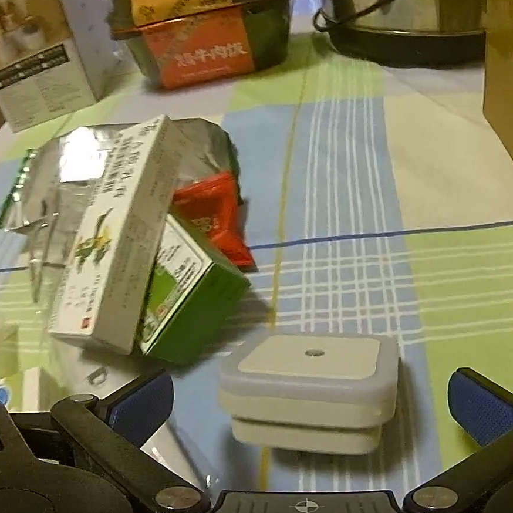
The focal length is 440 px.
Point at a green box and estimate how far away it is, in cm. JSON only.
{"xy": [194, 290], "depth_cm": 19.1}
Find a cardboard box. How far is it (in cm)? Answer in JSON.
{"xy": [37, 33], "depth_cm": 37.1}
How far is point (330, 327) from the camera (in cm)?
21.9
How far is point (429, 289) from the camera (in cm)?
22.6
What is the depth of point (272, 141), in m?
0.339
